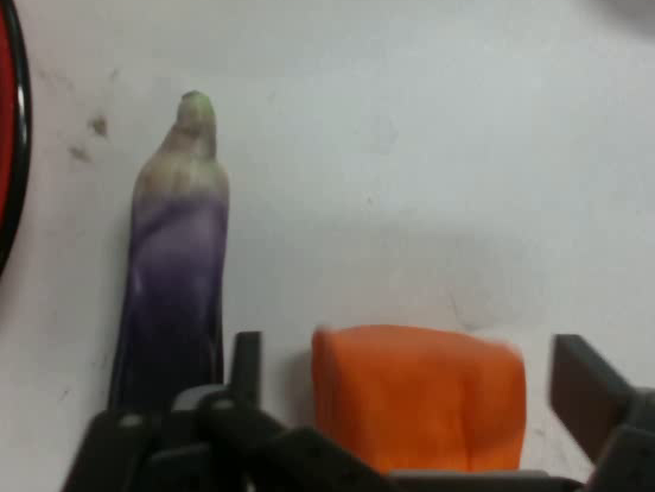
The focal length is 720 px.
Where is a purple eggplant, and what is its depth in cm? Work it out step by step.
Pixel: (170, 351)
Edge pixels: (129, 247), (223, 258)
Size in the image = sqrt((223 - 129)**2 + (258 - 247)**2) = 95 px
Physical size ~ 2.9 cm
Depth = focal length * physical size / size in the image = 720 * 2.9 / 95 = 22.0 cm
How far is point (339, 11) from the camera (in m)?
0.252
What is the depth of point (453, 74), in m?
0.249
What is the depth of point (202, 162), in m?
0.222
